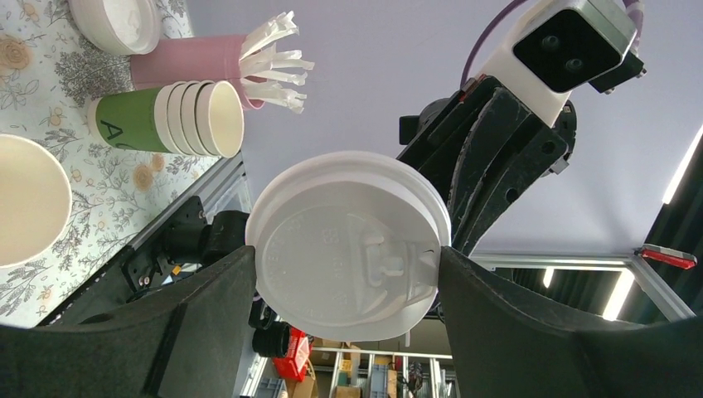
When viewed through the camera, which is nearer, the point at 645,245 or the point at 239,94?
the point at 239,94

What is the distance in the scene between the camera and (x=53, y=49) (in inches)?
14.74

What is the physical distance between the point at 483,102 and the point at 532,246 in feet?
2.633

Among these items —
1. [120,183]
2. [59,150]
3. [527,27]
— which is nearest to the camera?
[527,27]

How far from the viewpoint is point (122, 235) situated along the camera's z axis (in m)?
0.470

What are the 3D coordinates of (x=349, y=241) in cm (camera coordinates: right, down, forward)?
(-0.1, 1.5, 14.2)

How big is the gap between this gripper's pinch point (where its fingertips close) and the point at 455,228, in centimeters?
6.5

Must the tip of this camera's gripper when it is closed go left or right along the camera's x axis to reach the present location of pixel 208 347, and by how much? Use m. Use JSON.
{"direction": "left", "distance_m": 0.037}

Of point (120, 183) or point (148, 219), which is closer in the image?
point (120, 183)

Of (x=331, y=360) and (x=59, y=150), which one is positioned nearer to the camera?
(x=59, y=150)

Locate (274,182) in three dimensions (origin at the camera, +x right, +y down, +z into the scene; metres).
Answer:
(-0.032, -0.008, 0.144)

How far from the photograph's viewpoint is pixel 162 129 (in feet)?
1.293

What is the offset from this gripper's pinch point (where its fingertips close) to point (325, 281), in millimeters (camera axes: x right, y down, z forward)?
(-10, 14, 1)

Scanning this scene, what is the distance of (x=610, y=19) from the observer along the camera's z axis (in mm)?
176

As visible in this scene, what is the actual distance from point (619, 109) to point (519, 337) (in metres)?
0.826

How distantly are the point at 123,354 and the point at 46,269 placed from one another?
16.41 inches

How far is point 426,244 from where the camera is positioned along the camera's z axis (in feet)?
0.474

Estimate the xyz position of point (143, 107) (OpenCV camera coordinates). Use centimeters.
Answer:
(-23.3, -10.6, 39.3)

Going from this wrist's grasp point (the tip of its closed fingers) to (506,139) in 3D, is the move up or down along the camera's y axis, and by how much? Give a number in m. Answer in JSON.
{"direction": "up", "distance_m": 0.054}

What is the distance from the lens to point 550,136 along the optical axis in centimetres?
19.4

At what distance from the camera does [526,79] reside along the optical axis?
0.693 feet

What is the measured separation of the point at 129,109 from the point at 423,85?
0.521 meters

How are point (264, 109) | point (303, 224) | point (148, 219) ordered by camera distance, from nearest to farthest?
point (303, 224) < point (148, 219) < point (264, 109)

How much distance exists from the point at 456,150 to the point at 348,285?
0.110 metres

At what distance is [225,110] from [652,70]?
0.759 m

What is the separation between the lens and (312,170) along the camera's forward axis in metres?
0.140

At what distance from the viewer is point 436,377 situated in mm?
3897
